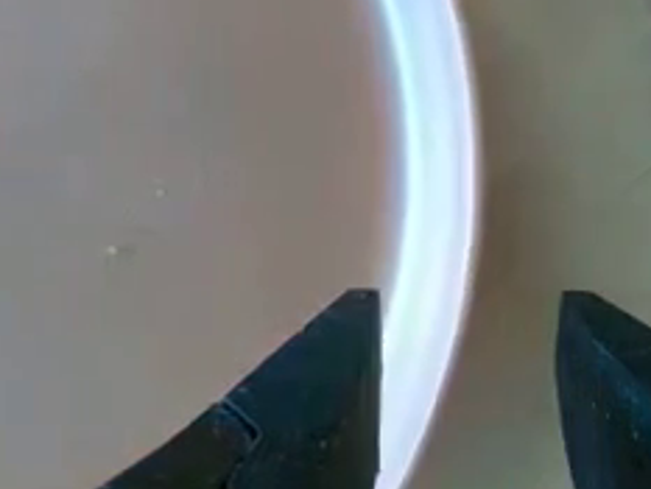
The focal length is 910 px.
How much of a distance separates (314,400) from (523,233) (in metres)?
0.068

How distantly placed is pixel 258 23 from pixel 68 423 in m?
0.068

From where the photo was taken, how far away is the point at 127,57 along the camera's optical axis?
0.138 metres

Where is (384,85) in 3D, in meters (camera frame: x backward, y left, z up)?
(-0.135, -0.009, 0.024)

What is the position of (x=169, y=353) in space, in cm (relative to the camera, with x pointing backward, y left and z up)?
(-14.3, 2.4, -1.7)

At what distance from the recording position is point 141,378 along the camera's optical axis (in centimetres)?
14.4

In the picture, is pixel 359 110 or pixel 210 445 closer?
pixel 210 445

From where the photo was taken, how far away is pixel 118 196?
14.1cm

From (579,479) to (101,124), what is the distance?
8.6 centimetres

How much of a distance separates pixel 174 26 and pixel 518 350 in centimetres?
7.2

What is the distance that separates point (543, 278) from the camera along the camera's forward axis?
137 millimetres

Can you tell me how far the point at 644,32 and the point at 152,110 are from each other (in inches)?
2.96

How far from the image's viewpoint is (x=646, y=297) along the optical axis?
136 mm

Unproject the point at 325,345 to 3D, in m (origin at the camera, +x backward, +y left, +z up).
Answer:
(-0.089, 0.000, -0.010)

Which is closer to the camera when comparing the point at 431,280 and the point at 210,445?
the point at 210,445

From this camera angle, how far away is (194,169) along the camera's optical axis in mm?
139

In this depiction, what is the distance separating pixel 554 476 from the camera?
5.54 inches

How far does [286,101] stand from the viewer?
137mm

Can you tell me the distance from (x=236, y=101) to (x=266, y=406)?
71 millimetres

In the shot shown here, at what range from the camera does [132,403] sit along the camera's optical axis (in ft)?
0.475
